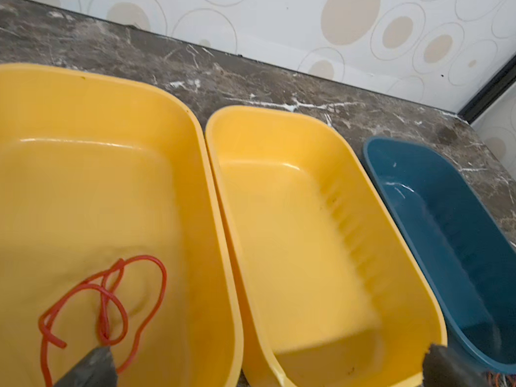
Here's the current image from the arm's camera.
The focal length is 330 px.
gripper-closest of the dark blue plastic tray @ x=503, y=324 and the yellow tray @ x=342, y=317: yellow tray
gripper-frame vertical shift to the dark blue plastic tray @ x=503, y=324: 20.5 cm down
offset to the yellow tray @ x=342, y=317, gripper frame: 7.0 cm right, 14.9 cm down, 15.1 cm forward
